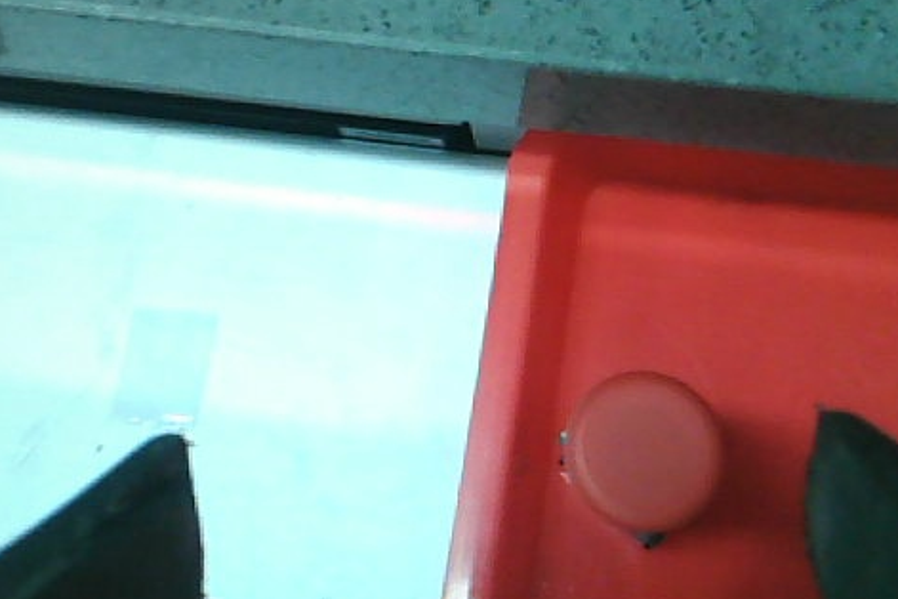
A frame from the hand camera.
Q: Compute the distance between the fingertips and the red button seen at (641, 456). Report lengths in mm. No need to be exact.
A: 120
